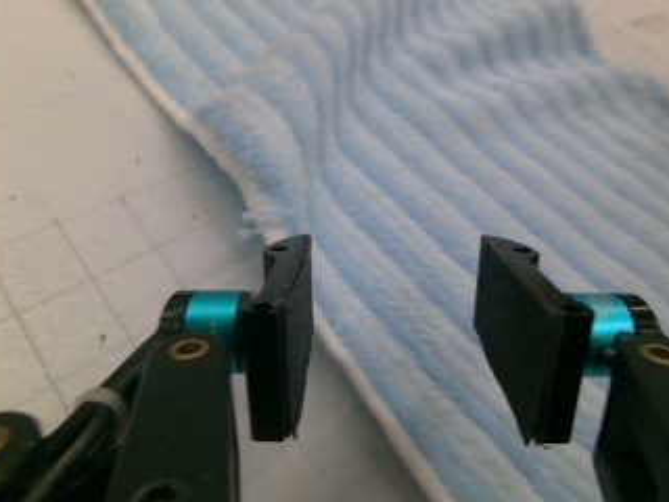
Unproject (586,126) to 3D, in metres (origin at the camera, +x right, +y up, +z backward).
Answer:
(0.131, 0.064, -0.229)

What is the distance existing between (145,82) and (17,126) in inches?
1.94

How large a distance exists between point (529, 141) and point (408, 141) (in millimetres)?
64

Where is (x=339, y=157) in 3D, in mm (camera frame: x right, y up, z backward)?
(2, 37, -180)

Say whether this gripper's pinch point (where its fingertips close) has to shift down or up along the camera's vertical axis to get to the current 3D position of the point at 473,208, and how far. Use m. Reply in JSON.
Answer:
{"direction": "up", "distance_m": 0.024}

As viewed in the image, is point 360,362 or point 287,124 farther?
point 287,124

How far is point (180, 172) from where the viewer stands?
16.2 cm

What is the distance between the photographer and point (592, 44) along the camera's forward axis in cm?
28.0

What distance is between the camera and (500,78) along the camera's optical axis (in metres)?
0.241

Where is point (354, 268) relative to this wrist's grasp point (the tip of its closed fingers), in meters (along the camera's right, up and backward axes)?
(-0.007, 0.002, -0.037)

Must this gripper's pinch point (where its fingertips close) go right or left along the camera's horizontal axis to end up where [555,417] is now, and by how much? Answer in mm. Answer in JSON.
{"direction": "right", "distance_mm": 22}

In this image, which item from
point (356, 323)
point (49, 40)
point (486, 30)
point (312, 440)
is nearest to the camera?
point (312, 440)

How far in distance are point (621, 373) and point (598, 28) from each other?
0.331m

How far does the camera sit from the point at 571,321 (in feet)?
0.225

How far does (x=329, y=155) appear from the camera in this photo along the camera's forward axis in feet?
0.588

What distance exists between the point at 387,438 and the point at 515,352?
0.173ft

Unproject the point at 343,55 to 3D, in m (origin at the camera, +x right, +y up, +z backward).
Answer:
(0.005, 0.090, -0.208)

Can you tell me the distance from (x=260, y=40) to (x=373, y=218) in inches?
4.60

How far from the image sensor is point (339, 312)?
14.0 cm

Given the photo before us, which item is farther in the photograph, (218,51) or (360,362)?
(218,51)

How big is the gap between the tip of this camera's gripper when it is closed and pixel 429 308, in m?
0.040

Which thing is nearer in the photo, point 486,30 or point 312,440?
point 312,440

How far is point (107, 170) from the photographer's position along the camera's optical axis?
0.515ft

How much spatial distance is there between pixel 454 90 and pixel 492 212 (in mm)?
80

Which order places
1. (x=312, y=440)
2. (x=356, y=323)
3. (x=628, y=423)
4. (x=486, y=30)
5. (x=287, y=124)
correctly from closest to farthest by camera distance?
1. (x=628, y=423)
2. (x=312, y=440)
3. (x=356, y=323)
4. (x=287, y=124)
5. (x=486, y=30)

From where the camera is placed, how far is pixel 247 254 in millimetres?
147

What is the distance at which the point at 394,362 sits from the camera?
13.4 cm
